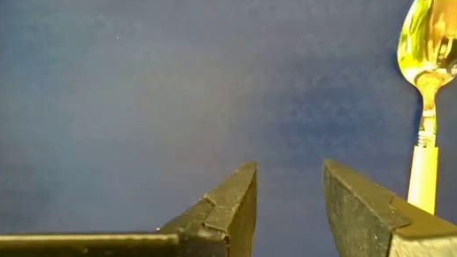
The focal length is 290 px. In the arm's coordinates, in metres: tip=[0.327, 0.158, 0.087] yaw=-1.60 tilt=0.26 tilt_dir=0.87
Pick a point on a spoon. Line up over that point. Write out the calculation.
Spoon: pixel (438, 34)
Spot straight below the gripper: (308, 122)
Offset right in the picture ≈ 0.075 m
Offset up in the picture ≈ 0.057 m
Picture right, in the arm's axes = (cos(yaw), sin(yaw)) = (cos(-1.60), sin(-1.60)) = (-0.029, -1.000)
Picture up, in the arm's axes = (-sin(yaw), cos(yaw)) = (1.000, -0.029)
Move = offset right × picture right + offset up × picture up = 0.075 × (-0.029, -1.000) + 0.057 × (1.000, -0.029) = (0.055, -0.077) m
Target = tip + move = (0.327, 0.158) + (0.055, -0.077) = (0.382, 0.081) m
Length of the move = √(0.055² + (-0.077)²) = 0.095 m
Lined up before moving (within 0.02 m)? 0.095 ≥ 0.02, so no
